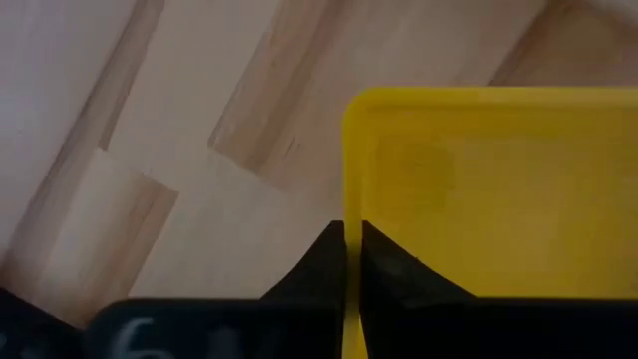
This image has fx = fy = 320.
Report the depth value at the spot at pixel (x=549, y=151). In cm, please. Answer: Its depth is about 13.5 cm.
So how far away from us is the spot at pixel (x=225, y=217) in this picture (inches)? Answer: Around 6.4 in.
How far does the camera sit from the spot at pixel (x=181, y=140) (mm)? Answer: Its depth is about 154 mm.
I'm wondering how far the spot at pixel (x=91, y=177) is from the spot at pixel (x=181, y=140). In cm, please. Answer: Just about 5.2 cm.
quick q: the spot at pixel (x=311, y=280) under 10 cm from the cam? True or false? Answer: true
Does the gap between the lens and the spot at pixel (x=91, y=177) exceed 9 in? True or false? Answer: false
